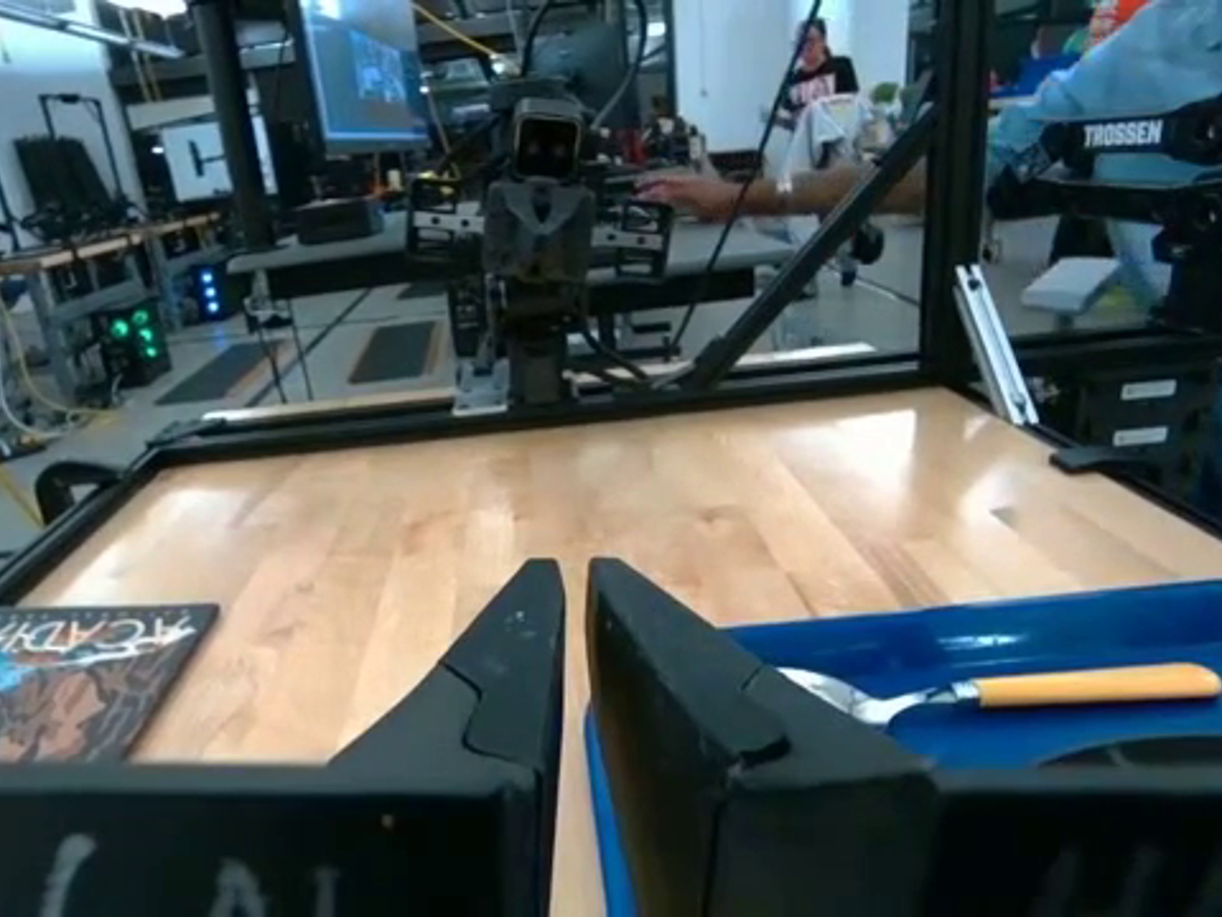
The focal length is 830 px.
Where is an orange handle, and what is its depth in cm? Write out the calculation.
Location: (1141, 683)
Opposite edges: (981, 690), (1220, 679)
Size in the image = √((1220 - 981)² + (690 - 679)²) = 239 px
Real size ≈ 9.4 cm
Depth = focal length · real size / size in the image = 830 · 9.4 / 239 = 32.6 cm
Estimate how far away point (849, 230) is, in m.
0.70
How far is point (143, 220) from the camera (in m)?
5.32
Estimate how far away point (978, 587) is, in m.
0.43
